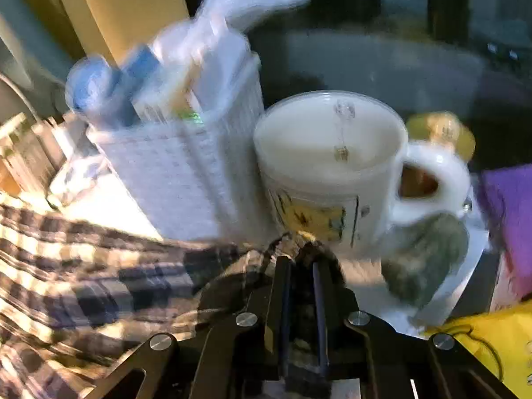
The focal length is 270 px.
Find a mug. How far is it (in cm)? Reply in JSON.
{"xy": [338, 202], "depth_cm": 15.2}
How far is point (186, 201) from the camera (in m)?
0.165
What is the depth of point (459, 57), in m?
0.301
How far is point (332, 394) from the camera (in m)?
0.127
